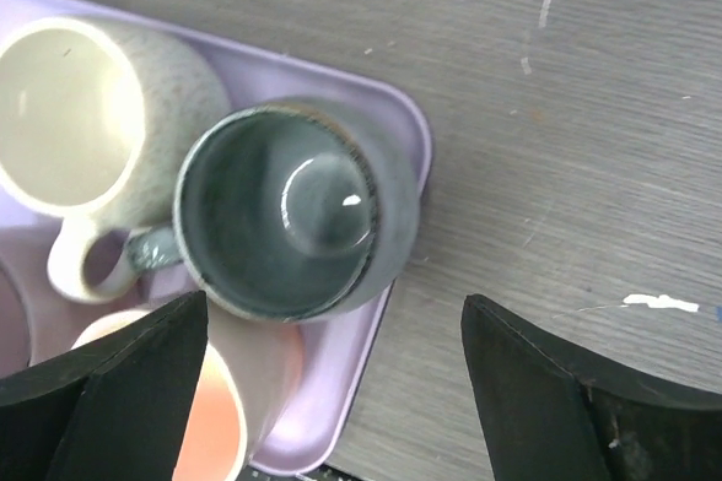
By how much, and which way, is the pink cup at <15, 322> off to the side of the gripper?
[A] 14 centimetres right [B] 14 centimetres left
[B]
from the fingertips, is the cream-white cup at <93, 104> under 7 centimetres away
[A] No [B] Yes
[A]
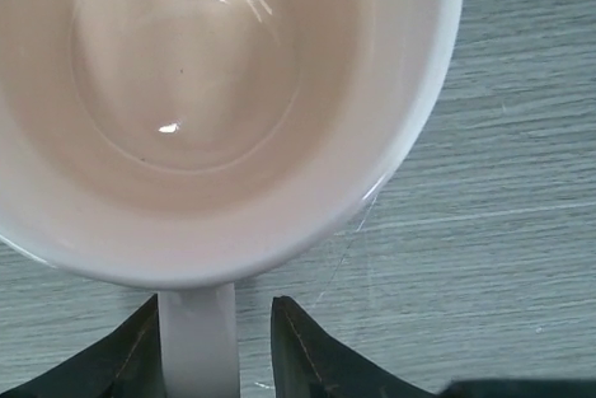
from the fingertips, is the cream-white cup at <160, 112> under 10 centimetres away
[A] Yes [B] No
[A]
